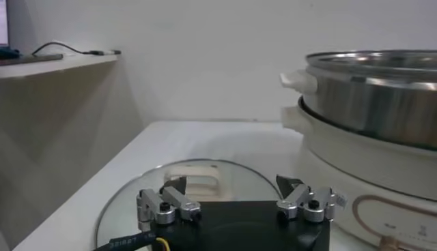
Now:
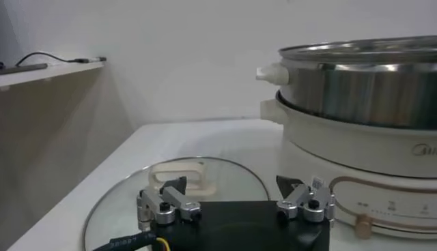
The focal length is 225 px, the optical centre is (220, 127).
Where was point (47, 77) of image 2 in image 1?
[62, 69]
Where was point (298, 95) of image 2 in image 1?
[325, 105]
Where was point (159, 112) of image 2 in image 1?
[170, 109]
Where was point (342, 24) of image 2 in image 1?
[365, 30]
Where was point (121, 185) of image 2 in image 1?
[133, 183]
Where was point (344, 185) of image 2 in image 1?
[370, 204]
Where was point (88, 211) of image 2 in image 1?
[99, 209]
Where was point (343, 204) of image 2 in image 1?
[366, 223]
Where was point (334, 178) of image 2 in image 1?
[360, 195]
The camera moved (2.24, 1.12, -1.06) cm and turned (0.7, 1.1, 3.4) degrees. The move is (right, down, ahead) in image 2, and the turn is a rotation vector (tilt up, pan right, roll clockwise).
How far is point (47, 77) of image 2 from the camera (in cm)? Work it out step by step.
Match in image 1: (62, 69)
Lens distortion: small
Without the rotation = (62, 69) rotated by (-0.7, -1.1, -3.4) degrees = (53, 81)
Disparity in x = 53 - 47 = 6 px, too small to triangulate
Estimated depth ≈ 49.6 cm
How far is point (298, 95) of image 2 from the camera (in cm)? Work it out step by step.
Match in image 1: (325, 105)
Lens distortion: small
Without the rotation = (325, 105) rotated by (-0.7, -1.1, -3.4) degrees = (318, 102)
Disparity in x = 318 - 298 = 20 px
Pixels from centre = 318 - 220 = 98 px
Depth = (focal length × move right - pixels from centre × move ahead) / disparity = (225 × 2.24 - 98 × (-1.06)) / 20 = (504 - (-103.88)) / 20 = 607.88 / 20 = 30.4 cm
